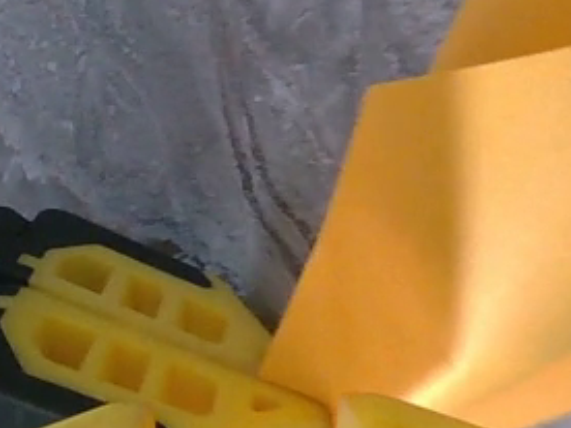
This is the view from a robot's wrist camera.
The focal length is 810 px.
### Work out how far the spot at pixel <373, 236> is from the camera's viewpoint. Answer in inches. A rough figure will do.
The depth is 5 in.

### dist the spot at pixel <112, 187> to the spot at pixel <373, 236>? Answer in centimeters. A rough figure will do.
I get 10 cm.

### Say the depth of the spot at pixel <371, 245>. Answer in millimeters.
About 130 mm.

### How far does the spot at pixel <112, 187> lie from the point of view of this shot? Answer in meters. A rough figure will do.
Around 0.21 m.

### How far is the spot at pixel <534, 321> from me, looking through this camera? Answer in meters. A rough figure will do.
That's 0.11 m.

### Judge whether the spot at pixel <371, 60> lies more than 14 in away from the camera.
no

